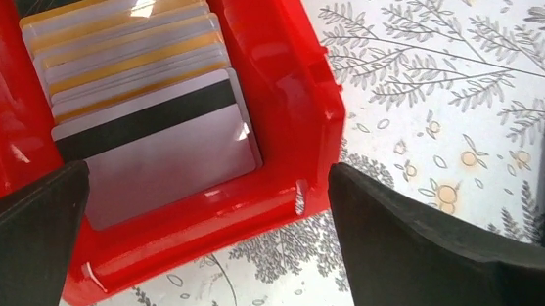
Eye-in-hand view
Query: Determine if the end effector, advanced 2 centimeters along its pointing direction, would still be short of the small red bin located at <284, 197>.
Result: no
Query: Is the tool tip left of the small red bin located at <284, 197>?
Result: yes
